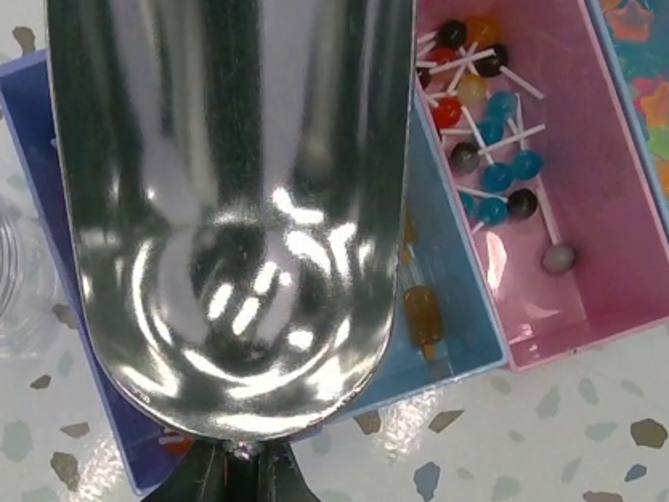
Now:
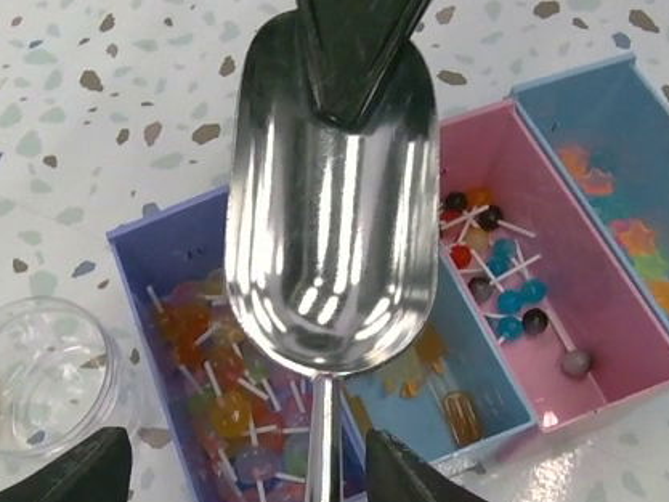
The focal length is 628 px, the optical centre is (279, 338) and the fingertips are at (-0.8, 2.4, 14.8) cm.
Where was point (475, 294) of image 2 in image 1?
[458, 165]
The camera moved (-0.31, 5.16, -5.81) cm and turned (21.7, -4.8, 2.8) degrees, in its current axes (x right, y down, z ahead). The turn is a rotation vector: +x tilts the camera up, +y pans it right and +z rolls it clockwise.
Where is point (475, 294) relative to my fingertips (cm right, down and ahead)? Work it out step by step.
In image 1: (458, 165)
Lens distortion: small
Without the rotation = (458, 165) rotated by (-21.7, 4.8, -2.8) degrees = (507, 396)
Disparity in y = 396 - 294 = 102 px
Pixels from centre = 396 - 338 = 58 px
Depth = (focal length × move down - pixels from centre × move ahead) / disparity = (628 × 5.16 - 58 × (-5.81)) / 102 = (3240.48 - (-336.98)) / 102 = 3577.46 / 102 = 35.1 cm
Right of the camera = (x - centre x) × depth / focal length = (475 - 279) × 35.1 / 628 = 11.0 cm
Down from the camera = (y - centre y) × depth / focal length = (294 - 338) × 35.1 / 628 = -2.5 cm
Offset = (right, down, depth) - fingertips = (11.0, -2.5, 35.1) - (-0.8, 2.4, 14.8) = (11.8, -4.9, 20.3) cm
Between the fingers? no
